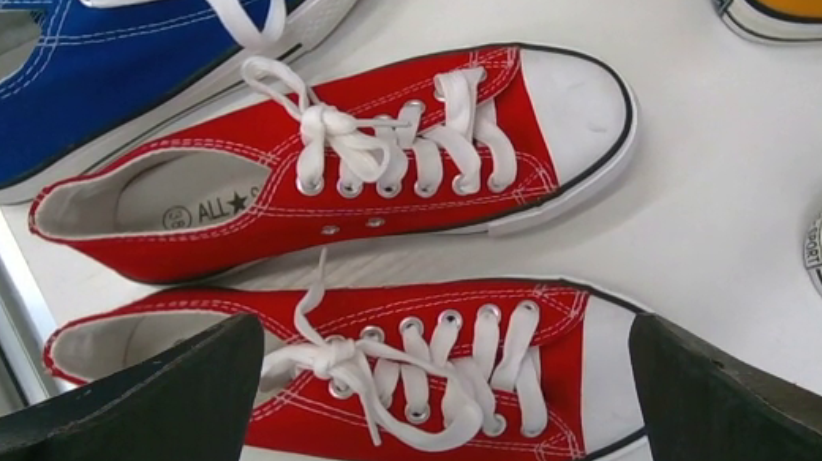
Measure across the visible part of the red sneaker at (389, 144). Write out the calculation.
Physical size ≈ 23.9 cm
Endpoints: (40, 196), (634, 108)
Size in pixels = √((634 - 40)² + (196 - 108)²) = 600 px
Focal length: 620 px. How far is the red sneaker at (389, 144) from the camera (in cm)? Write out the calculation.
Distance = focal length · physical size / size in pixels = 620 · 23.9 / 600 = 24.7 cm
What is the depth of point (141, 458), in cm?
9.3
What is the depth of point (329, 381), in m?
0.23
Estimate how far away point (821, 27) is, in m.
0.30
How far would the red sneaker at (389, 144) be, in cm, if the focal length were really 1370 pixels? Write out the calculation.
Distance = focal length · physical size / size in pixels = 1370 · 23.9 / 600 = 54.6 cm
